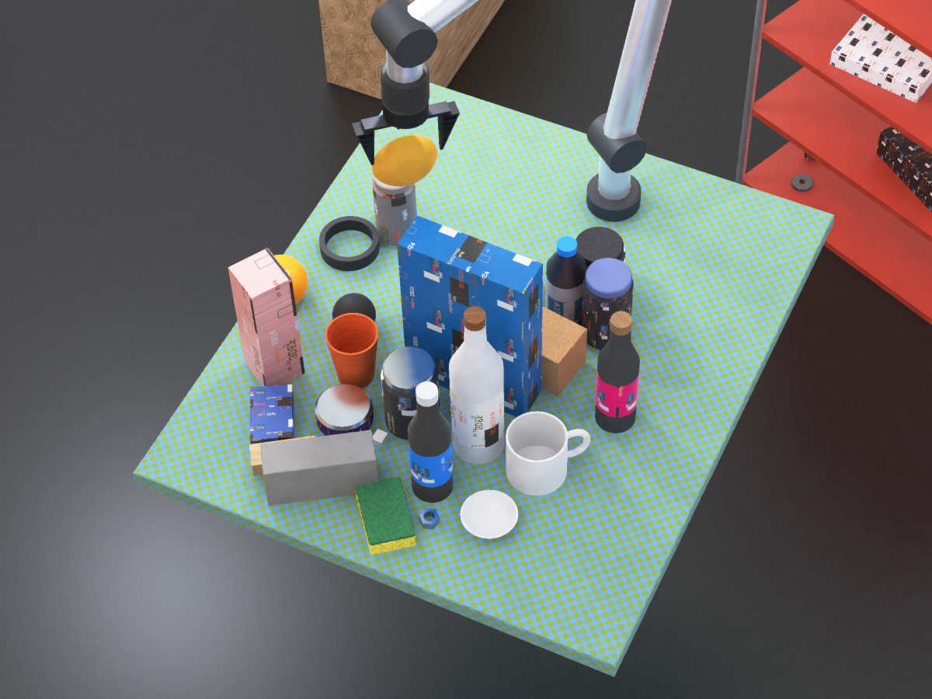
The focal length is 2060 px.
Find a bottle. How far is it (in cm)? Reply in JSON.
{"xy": [430, 447], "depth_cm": 284.3}
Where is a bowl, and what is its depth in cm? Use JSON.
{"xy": [488, 514], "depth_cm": 293.3}
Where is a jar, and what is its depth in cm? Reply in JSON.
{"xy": [393, 210], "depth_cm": 317.6}
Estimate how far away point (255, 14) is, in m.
4.777
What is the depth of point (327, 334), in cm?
301.8
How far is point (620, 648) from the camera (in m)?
2.802
